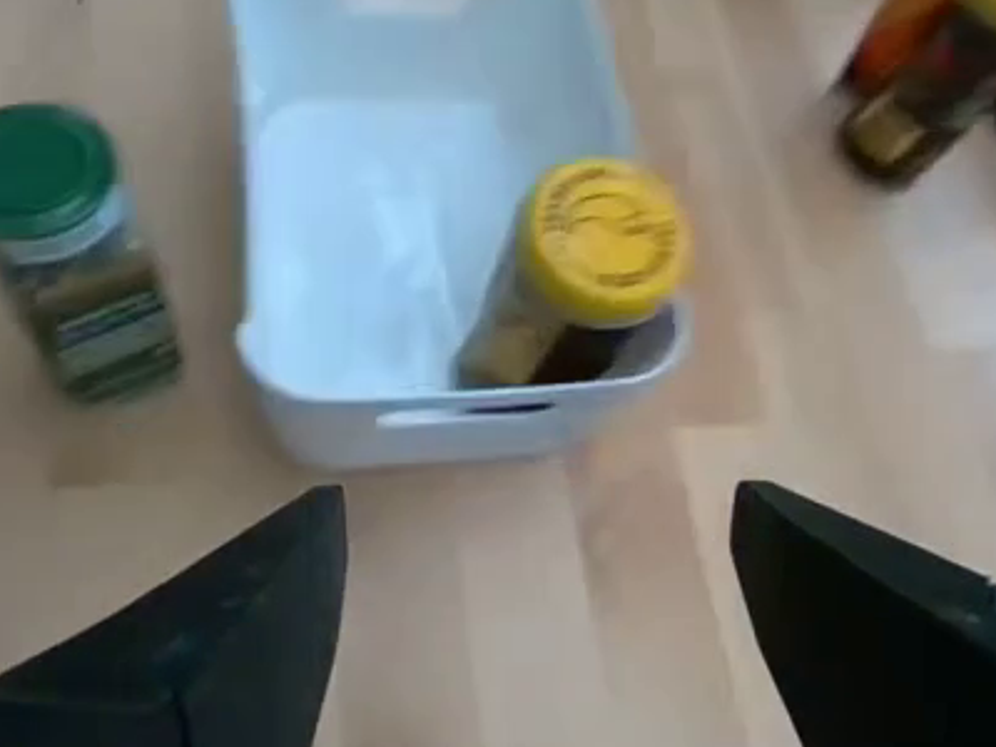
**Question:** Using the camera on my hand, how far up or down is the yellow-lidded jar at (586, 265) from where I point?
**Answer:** 1 cm up relative to the gripper axis.

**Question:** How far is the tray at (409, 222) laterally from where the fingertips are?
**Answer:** For the tray at (409, 222): 3 cm left.

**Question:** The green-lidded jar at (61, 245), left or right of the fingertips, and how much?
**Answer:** 12 cm left to line up with the green-lidded jar at (61, 245).

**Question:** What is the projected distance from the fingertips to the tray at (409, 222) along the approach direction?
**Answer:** Close to 26 cm.

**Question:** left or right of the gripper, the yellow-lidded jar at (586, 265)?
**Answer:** That's right.

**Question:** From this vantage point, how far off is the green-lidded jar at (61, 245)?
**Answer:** Close to 22 cm.

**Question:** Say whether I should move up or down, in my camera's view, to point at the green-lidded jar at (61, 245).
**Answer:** Camera frame says up.

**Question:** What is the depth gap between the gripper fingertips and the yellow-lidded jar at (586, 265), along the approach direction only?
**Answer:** Around 12 cm forward.

